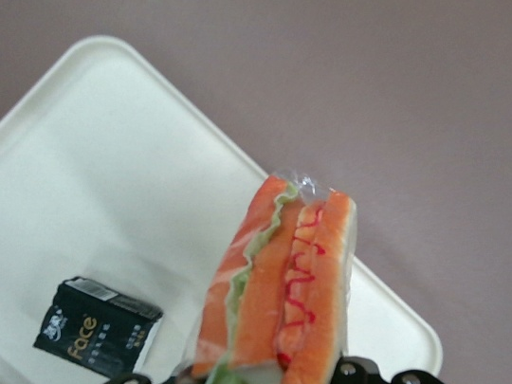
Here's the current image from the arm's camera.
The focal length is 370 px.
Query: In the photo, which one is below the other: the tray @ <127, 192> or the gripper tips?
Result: The gripper tips
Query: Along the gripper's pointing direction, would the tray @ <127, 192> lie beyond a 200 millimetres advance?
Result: Nope
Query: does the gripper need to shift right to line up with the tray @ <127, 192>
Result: Nope
